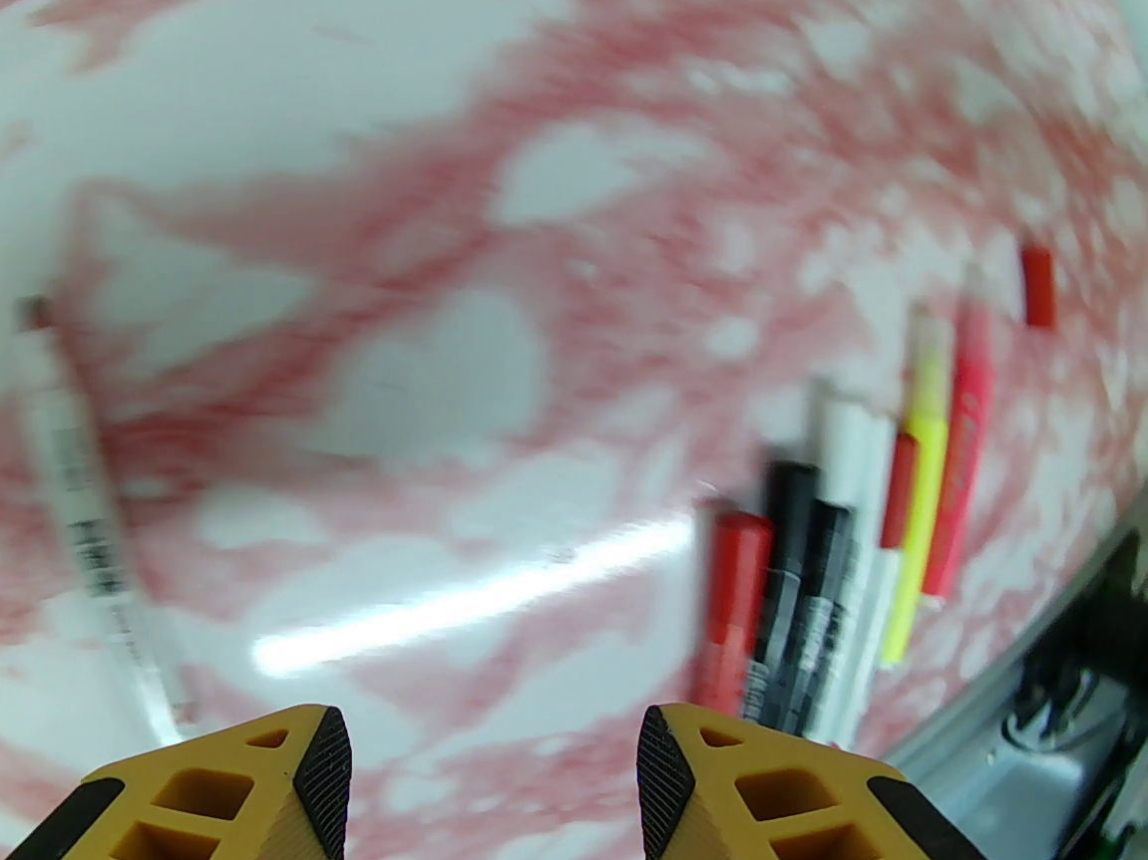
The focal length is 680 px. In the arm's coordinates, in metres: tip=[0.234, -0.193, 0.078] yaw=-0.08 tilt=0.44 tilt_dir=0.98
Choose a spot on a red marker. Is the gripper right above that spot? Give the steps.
Red marker: pixel (742, 536)
Going straight down, the gripper lands at: (388, 557)
Offset right in the image ≈ 0.096 m
Offset up in the image ≈ 0.001 m
Image right, in the arm's axes = (cos(yaw), sin(yaw)) = (cos(-0.08), sin(-0.08)) = (0.997, -0.080)
Image up, in the arm's axes = (-sin(yaw), cos(yaw)) = (0.080, 0.997)
Move = offset right × image right + offset up × image up = 0.096 × (0.997, -0.080) + 0.001 × (0.080, 0.997) = (0.096, -0.007) m
Target = tip + move = (0.234, -0.193) + (0.096, -0.007) = (0.330, -0.200) m
Distance to move = √(0.096² + (-0.007)²) = 0.096 m
Lined up (within 0.02 m)? 0.096 ≥ 0.02, so no
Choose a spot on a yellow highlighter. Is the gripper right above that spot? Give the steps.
Yellow highlighter: pixel (933, 356)
Going straight down, the gripper lands at: (388, 557)
Offset right in the image ≈ 0.186 m
Offset up in the image ≈ 0.054 m
Image right, in the arm's axes = (cos(yaw), sin(yaw)) = (cos(-0.08), sin(-0.08)) = (0.997, -0.080)
Image up, in the arm's axes = (-sin(yaw), cos(yaw)) = (0.080, 0.997)
Move = offset right × image right + offset up × image up = 0.186 × (0.997, -0.080) + 0.054 × (0.080, 0.997) = (0.190, 0.039) m
Target = tip + move = (0.234, -0.193) + (0.190, 0.039) = (0.424, -0.154) m
Distance to move = √(0.190² + 0.039²) = 0.194 m
Lined up (within 0.02 m)? 0.194 ≥ 0.02, so no
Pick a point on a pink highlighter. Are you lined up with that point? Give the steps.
Pink highlighter: pixel (972, 360)
Going straight down, the gripper lands at: (388, 557)
Offset right in the image ≈ 0.217 m
Offset up in the image ≈ 0.054 m
Image right, in the arm's axes = (cos(yaw), sin(yaw)) = (cos(-0.08), sin(-0.08)) = (0.997, -0.080)
Image up, in the arm's axes = (-sin(yaw), cos(yaw)) = (0.080, 0.997)
Move = offset right × image right + offset up × image up = 0.217 × (0.997, -0.080) + 0.054 × (0.080, 0.997) = (0.221, 0.036) m
Target = tip + move = (0.234, -0.193) + (0.221, 0.036) = (0.455, -0.157) m
Distance to move = √(0.221² + 0.036²) = 0.224 m
Lined up (within 0.02 m)? 0.224 ≥ 0.02, so no
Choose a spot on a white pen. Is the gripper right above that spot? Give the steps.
White pen: pixel (55, 417)
Going straight down, the gripper lands at: (388, 557)
Offset right in the image ≈ -0.081 m
Offset up in the image ≈ 0.038 m
Image right, in the arm's axes = (cos(yaw), sin(yaw)) = (cos(-0.08), sin(-0.08)) = (0.997, -0.080)
Image up, in the arm's axes = (-sin(yaw), cos(yaw)) = (0.080, 0.997)
Move = offset right × image right + offset up × image up = -0.081 × (0.997, -0.080) + 0.038 × (0.080, 0.997) = (-0.078, 0.044) m
Target = tip + move = (0.234, -0.193) + (-0.078, 0.044) = (0.156, -0.149) m
Distance to move = √((-0.078)² + 0.044²) = 0.090 m
Lined up (within 0.02 m)? 0.090 ≥ 0.02, so no
